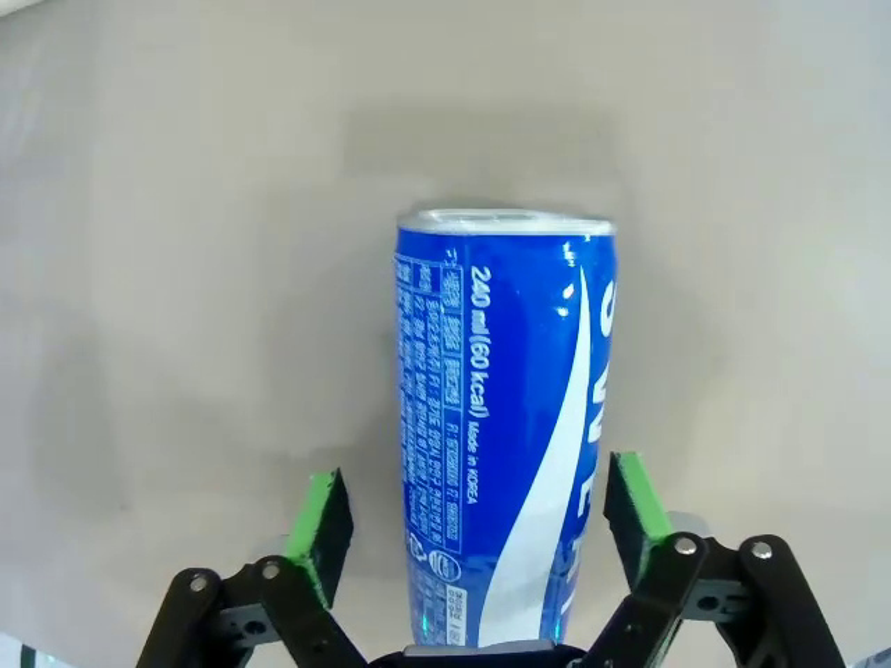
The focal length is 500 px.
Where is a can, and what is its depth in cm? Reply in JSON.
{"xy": [506, 291], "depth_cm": 9.5}
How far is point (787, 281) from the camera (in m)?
0.147
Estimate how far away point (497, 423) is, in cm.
10.3
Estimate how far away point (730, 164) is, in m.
0.135
